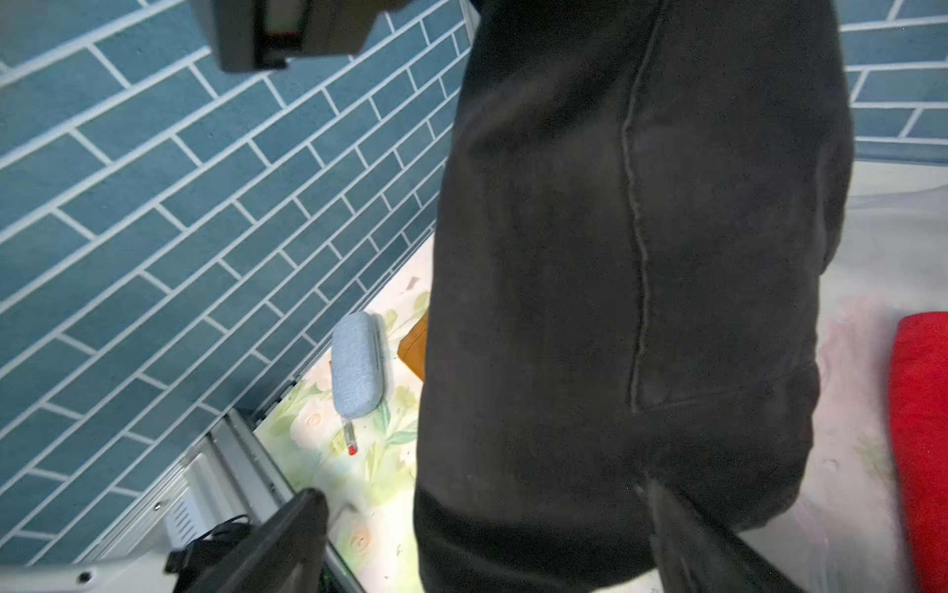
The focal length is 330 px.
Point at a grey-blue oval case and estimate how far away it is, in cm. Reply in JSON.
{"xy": [355, 369], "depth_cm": 43.6}
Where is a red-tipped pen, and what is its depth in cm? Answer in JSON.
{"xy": [348, 436], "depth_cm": 41.8}
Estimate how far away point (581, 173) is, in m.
0.082
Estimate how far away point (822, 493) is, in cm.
26.3
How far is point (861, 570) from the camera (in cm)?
23.3
